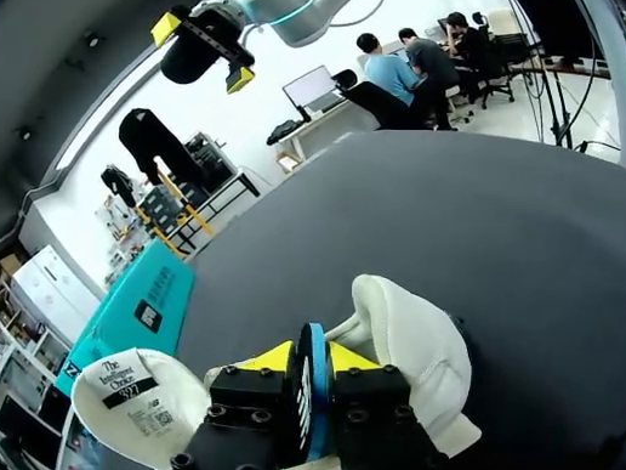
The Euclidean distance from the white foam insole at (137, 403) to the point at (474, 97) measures 369 cm.
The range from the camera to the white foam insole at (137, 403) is 9 cm.
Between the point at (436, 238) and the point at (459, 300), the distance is 9 cm.
